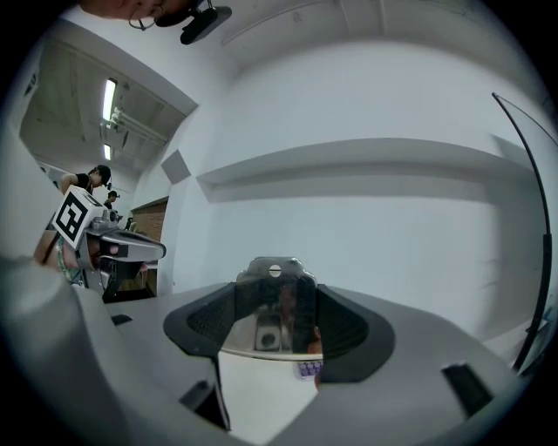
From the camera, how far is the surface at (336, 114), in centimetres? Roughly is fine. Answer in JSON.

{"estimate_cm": 43}

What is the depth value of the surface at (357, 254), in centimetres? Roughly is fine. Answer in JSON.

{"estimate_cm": 46}

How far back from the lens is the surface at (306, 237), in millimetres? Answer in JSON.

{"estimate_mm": 563}

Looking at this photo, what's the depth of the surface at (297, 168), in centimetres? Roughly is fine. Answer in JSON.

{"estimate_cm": 64}

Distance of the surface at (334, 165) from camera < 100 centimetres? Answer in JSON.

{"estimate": true}

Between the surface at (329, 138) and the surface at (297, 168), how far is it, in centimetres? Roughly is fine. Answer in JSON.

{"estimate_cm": 24}

